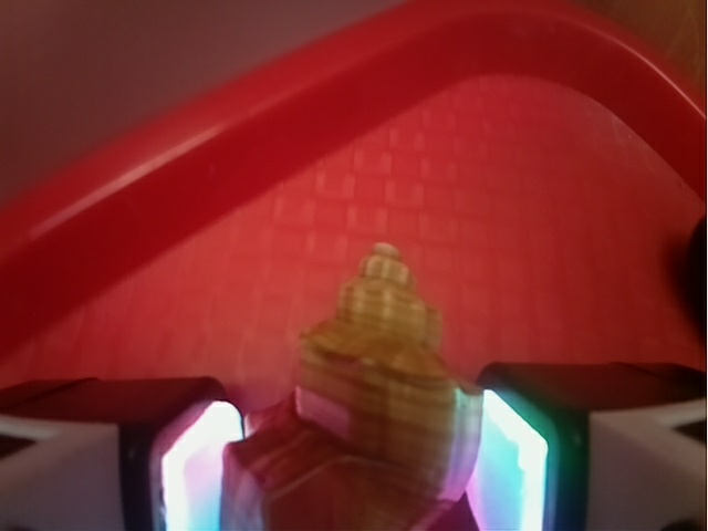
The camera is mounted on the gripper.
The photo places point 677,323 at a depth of 8.9 centimeters.
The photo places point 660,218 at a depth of 9.9 centimeters.
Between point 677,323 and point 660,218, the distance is 3.2 centimeters.
